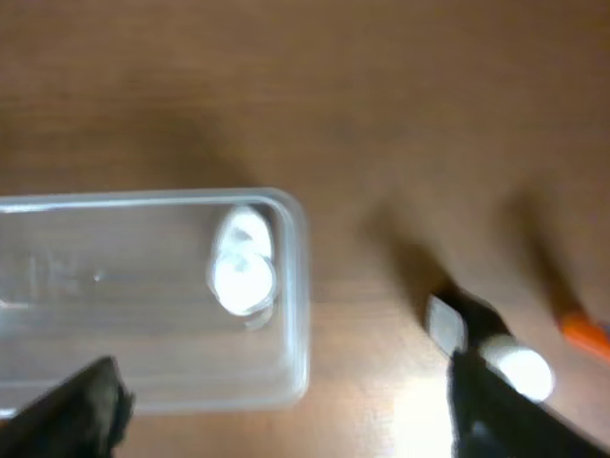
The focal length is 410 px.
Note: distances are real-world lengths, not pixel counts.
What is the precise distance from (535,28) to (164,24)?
11.55 inches

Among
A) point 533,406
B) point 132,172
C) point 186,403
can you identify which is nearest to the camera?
point 533,406

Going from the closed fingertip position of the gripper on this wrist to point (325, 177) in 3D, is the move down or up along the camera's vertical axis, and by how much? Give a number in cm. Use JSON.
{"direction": "up", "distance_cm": 7.6}

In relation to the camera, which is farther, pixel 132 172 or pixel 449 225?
pixel 449 225

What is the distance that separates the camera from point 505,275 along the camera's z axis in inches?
14.37

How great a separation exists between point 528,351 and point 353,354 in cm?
14.4

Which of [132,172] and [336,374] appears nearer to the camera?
[132,172]

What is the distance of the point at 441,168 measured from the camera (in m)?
0.348

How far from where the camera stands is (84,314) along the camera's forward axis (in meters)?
0.332

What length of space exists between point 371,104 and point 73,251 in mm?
272

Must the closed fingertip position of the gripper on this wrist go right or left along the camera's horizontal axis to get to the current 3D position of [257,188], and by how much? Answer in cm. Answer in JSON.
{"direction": "left", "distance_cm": 3.1}

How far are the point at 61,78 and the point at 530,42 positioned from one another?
0.374m

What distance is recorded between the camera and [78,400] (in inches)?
2.78

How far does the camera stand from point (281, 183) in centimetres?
33.6

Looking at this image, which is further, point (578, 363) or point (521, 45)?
point (578, 363)

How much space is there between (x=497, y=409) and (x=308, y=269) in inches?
10.72

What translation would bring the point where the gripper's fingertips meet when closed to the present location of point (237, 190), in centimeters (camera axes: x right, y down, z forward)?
(-4.7, -6.6, 23.8)

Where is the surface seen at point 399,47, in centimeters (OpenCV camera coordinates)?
(7.4, -14.3, 33.2)

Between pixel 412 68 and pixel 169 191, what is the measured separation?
0.218 meters

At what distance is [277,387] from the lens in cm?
35.8

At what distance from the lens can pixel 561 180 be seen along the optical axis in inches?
14.14

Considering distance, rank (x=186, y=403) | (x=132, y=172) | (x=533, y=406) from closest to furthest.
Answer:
(x=533, y=406), (x=132, y=172), (x=186, y=403)

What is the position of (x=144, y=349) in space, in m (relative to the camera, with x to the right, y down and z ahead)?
(-0.138, 0.103, 0.341)

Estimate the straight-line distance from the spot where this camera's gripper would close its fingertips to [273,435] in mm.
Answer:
308

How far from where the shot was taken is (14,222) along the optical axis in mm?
317

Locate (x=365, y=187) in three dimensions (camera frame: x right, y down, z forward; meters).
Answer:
(0.048, -0.034, 0.343)

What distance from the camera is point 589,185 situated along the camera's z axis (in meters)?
0.362
